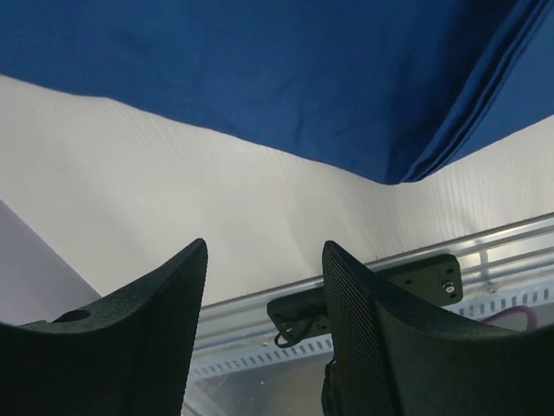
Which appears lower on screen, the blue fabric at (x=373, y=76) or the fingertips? the fingertips
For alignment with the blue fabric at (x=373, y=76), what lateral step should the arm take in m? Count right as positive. 0.073
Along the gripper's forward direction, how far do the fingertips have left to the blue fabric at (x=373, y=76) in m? 0.139
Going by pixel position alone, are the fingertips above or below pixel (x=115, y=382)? above
